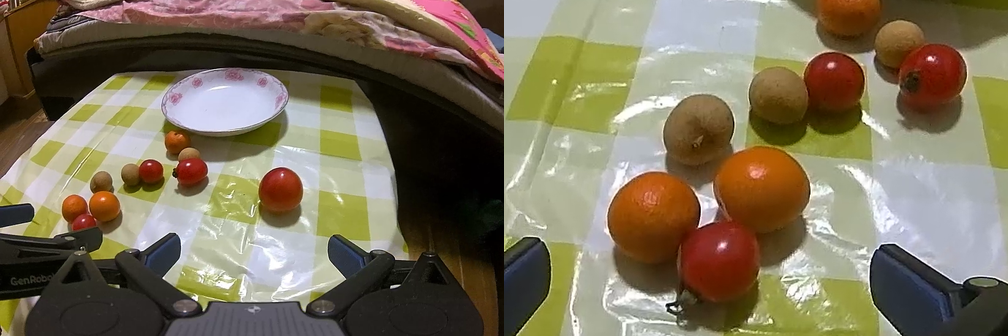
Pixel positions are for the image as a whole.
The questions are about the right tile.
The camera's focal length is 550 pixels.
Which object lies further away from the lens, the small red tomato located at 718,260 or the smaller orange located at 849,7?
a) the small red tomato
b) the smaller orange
b) the smaller orange

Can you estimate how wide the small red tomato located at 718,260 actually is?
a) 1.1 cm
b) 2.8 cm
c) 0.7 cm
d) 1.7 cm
b) 2.8 cm

